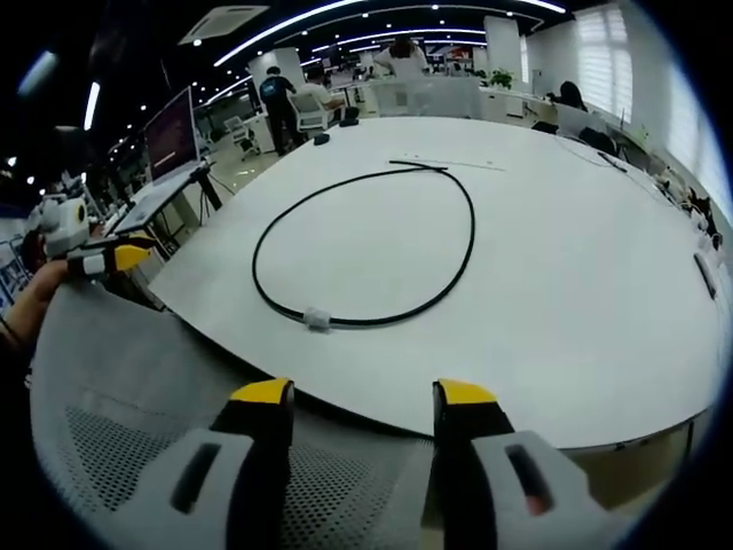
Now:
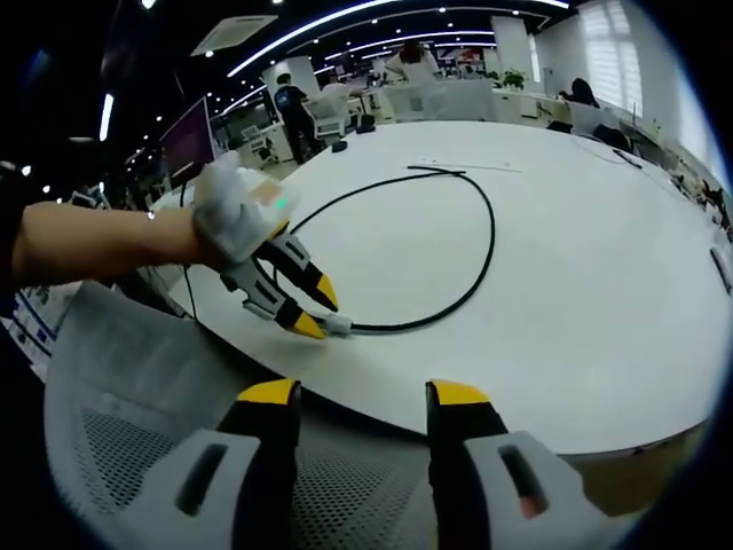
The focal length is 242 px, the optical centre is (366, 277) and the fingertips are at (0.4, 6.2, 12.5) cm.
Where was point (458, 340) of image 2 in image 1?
[437, 335]
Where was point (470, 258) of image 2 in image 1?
[448, 254]
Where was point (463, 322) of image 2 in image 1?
[442, 317]
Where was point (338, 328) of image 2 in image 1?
[317, 322]
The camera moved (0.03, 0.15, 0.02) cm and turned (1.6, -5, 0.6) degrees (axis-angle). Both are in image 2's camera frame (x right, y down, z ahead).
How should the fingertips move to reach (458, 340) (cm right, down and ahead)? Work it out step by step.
In image 1: (437, 335)
Lens distortion: small
With the camera's turn undone = (437, 335) rotated by (-1.6, 5, -0.6) degrees = (462, 343)
Shift in x = 462 - 458 = 4 px, too small to triangulate
Depth by eye ≈ 23.4 cm
Right of the camera ≈ 9.7 cm
Down from the camera ≈ 6.6 cm
Offset = (right, down, depth) - fingertips = (9.7, 6.6, 23.4) - (0.4, 6.2, 12.5) = (9.3, 0.4, 10.9) cm
Would the fingertips close on that exact spot? no
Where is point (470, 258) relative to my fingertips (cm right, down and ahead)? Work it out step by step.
In image 1: (448, 254)
Lens distortion: small
With the camera's turn undone = (448, 254) rotated by (-1.6, 5, -0.6) degrees = (472, 259)
Shift in x = 472 - 470 = 2 px, too small to triangulate
Depth by eye ≈ 30.8 cm
Right of the camera ≈ 14.2 cm
Down from the camera ≈ -2.6 cm
Offset = (right, down, depth) - fingertips = (14.2, -2.6, 30.8) - (0.4, 6.2, 12.5) = (13.8, -8.8, 18.3) cm
Would the fingertips close on that exact spot? no
